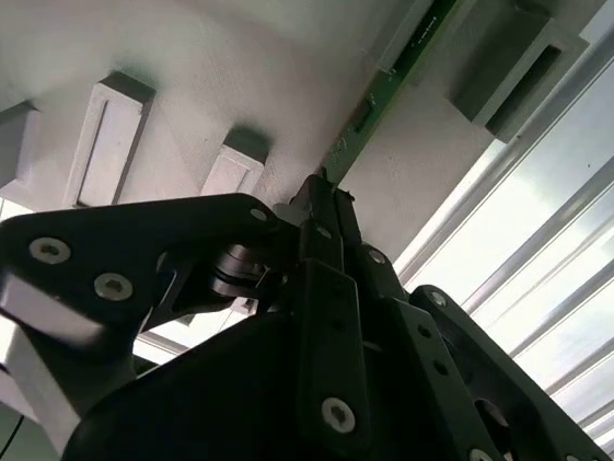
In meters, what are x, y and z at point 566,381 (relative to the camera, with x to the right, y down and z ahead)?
(0.146, 0.085, 0.246)

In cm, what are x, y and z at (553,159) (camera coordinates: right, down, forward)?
(10.0, -2.9, 17.7)

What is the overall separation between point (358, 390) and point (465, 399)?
0.023m

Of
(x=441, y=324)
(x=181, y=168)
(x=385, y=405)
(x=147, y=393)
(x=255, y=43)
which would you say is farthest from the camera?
(x=181, y=168)

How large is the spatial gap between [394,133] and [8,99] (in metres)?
0.147

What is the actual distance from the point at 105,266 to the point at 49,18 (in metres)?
0.116

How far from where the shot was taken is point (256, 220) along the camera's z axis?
113mm

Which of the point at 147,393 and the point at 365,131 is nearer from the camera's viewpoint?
the point at 147,393

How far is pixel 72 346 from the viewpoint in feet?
0.227

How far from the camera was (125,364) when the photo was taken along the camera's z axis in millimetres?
73

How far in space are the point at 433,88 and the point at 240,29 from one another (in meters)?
0.071

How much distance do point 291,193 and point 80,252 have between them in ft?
0.357

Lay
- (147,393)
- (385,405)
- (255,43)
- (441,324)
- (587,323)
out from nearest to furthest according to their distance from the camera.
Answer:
(147,393)
(385,405)
(441,324)
(255,43)
(587,323)

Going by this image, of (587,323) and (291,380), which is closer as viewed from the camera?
(291,380)

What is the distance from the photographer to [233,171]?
16.2 cm

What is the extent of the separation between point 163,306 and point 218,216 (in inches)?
0.99

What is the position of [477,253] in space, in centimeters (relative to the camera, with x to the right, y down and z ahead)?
(7.9, 1.1, 20.2)

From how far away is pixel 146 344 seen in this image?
236 mm

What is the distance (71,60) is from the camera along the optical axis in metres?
0.151

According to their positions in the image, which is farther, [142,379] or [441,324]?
[441,324]

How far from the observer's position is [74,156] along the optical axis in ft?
0.524

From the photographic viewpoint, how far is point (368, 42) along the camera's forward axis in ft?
0.484

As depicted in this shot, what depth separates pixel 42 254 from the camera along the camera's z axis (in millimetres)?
72
